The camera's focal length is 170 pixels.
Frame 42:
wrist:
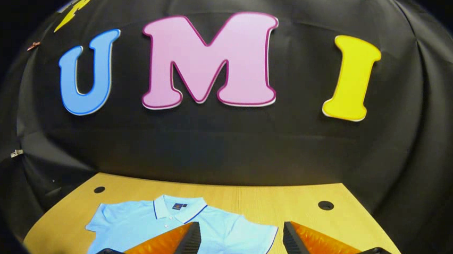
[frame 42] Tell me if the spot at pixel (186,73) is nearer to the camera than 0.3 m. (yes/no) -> no
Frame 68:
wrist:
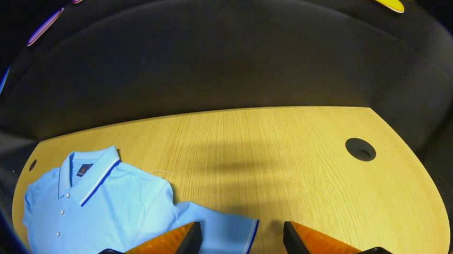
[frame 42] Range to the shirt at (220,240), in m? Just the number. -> 0.308
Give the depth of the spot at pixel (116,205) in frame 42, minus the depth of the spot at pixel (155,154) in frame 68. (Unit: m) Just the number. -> 0.179
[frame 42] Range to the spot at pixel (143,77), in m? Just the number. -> 0.412
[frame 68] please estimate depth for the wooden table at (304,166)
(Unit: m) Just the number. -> 0.177
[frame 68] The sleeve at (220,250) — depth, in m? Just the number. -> 0.111
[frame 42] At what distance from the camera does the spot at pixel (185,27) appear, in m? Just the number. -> 0.365
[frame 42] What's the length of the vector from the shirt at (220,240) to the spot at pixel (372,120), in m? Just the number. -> 0.613
